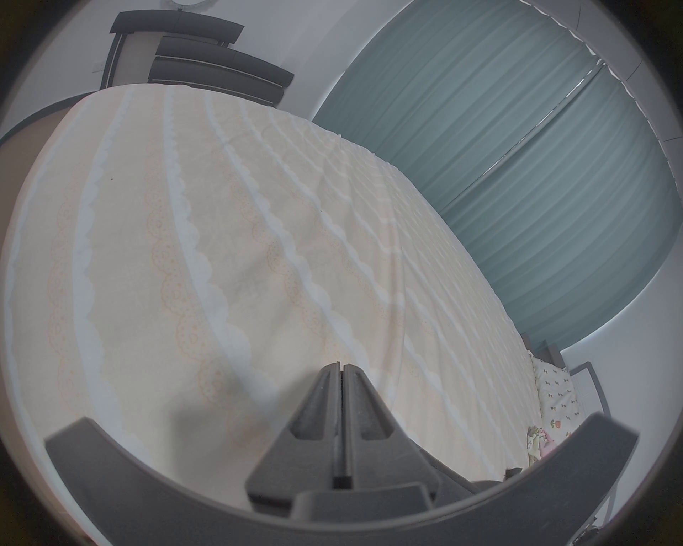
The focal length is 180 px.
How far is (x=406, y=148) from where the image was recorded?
129.8 cm

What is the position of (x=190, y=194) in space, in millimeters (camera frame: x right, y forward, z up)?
(-129, 124, 67)

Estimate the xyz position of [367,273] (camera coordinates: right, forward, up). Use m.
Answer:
(0.030, 0.206, 0.000)

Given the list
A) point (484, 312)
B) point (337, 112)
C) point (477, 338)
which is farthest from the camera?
point (337, 112)

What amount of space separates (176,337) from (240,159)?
0.707 ft

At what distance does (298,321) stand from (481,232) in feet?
5.047

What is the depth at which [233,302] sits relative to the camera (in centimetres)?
10.6

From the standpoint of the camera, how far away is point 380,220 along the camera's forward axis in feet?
1.041

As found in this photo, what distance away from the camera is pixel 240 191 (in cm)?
16.2

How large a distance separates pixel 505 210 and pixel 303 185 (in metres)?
1.495

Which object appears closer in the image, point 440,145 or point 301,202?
point 301,202

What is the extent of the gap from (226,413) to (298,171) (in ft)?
0.953

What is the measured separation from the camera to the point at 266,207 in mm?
173

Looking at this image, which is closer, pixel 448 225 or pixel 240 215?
pixel 240 215

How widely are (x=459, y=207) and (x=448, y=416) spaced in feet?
4.808

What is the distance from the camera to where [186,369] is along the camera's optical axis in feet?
0.230

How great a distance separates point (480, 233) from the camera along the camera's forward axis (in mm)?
1175

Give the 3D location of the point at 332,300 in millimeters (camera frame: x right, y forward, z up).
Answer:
(-7, 156, -24)

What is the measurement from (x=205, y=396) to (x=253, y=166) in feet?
0.777

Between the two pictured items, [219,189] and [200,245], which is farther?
[219,189]

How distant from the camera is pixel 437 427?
0.139 m

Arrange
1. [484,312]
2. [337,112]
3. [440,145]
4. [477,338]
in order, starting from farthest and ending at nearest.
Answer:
[337,112] → [440,145] → [484,312] → [477,338]

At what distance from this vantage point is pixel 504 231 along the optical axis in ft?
3.480
